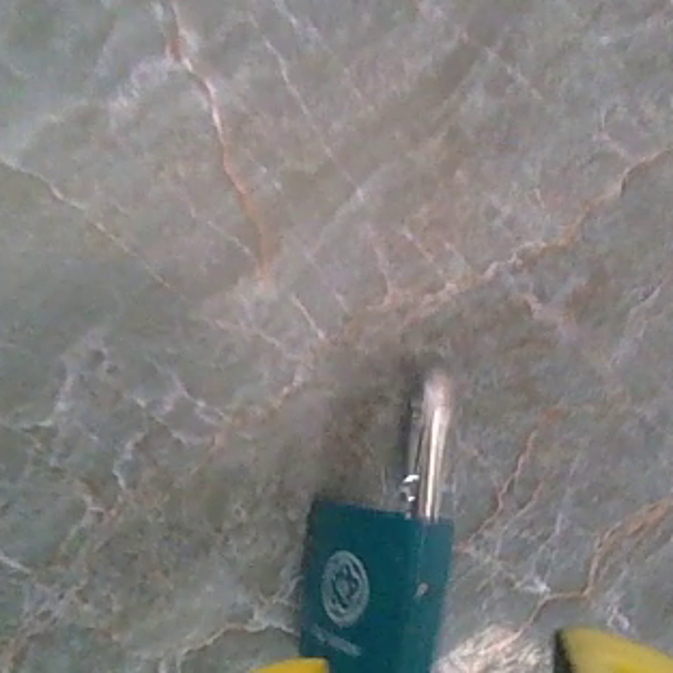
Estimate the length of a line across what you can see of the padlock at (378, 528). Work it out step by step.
Actual size ≈ 2.3 cm
Edges: (308, 520), (451, 538)
Size in pixels = √((451 − 308)² + (538 − 520)²) = 144 px
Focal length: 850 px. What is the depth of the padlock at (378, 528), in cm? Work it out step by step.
Distance = focal length × actual size / size in pixels = 850 × 2.3 / 144 = 13.6 cm
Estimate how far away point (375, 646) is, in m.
0.124
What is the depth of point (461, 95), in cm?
14.2
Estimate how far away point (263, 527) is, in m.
0.131
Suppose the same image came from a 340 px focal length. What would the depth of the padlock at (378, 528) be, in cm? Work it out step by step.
Distance = focal length × actual size / size in pixels = 340 × 2.3 / 144 = 5.4 cm
